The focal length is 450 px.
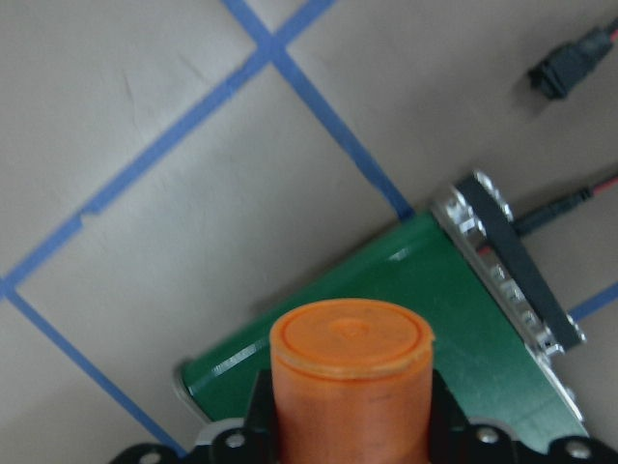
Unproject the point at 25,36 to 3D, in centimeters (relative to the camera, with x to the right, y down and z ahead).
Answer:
(-16.0, -11.0, 24.9)

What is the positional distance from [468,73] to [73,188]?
24.0 centimetres

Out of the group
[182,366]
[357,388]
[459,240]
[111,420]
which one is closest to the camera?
[357,388]

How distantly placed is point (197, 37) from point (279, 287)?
152 millimetres

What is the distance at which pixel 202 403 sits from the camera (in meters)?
0.23

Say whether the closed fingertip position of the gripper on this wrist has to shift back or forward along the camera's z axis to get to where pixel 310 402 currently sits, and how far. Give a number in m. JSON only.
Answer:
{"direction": "back", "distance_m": 0.044}

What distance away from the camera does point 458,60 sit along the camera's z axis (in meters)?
0.24

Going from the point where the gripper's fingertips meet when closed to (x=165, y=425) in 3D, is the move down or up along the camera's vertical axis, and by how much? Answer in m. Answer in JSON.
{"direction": "down", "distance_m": 0.083}

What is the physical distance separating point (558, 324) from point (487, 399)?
5.7 cm

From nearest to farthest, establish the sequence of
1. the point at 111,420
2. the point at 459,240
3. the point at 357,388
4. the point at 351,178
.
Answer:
the point at 357,388, the point at 459,240, the point at 351,178, the point at 111,420

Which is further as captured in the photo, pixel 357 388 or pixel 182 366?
pixel 182 366

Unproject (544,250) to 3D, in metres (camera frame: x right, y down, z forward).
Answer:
(0.138, 0.010, 0.265)

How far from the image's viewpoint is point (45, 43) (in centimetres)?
24.9

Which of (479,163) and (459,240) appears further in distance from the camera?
(479,163)

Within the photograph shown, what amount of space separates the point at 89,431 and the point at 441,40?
1.170 ft

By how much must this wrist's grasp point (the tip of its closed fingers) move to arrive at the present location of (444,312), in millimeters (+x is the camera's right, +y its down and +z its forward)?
(48, -22, 44)

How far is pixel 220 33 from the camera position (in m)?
0.24

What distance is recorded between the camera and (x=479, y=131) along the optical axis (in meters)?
0.25

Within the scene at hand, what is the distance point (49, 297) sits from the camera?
300mm

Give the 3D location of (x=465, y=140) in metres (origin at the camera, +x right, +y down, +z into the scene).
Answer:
(0.086, -0.052, 0.249)

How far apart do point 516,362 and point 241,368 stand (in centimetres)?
13.0

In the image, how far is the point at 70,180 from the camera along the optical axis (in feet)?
0.90

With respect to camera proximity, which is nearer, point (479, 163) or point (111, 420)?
point (479, 163)

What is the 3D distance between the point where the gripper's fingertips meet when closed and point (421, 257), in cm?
7.0

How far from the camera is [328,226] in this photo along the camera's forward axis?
0.27 metres

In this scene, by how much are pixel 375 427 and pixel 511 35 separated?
211mm

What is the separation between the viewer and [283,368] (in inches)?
4.78
